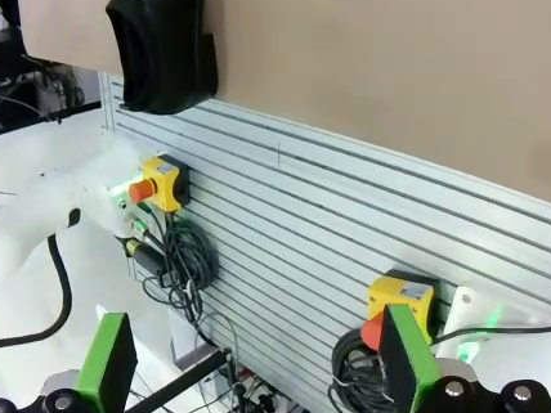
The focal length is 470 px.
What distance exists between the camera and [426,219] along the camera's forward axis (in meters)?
0.532

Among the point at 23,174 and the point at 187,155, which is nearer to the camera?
the point at 187,155

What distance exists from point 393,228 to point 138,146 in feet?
1.897

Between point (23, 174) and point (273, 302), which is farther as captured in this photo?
point (23, 174)

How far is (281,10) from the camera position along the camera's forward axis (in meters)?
0.394

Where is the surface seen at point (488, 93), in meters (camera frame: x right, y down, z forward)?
(0.151, -0.078, 0.299)

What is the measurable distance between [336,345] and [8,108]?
3.211 metres

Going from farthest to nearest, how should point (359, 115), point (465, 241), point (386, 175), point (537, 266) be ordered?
point (386, 175), point (465, 241), point (537, 266), point (359, 115)

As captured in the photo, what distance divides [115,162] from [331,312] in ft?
1.667

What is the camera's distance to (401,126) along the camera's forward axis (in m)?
0.360

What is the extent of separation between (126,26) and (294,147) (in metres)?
0.295

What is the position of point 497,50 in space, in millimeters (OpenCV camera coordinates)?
(154, -104, 283)

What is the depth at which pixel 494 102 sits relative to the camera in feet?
0.980

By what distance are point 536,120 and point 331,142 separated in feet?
1.072

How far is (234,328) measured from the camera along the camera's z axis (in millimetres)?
929

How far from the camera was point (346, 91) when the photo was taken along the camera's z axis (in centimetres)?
38.2

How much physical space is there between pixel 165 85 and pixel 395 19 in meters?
0.225

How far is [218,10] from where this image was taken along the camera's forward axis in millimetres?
446

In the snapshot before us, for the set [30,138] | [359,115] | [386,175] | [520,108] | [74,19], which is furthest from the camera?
[30,138]

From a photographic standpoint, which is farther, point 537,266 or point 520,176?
point 537,266

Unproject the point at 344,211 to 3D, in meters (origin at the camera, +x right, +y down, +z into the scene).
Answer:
(0.092, 0.007, 0.618)

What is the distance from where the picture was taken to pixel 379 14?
0.333 metres

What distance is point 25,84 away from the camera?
3.054 m
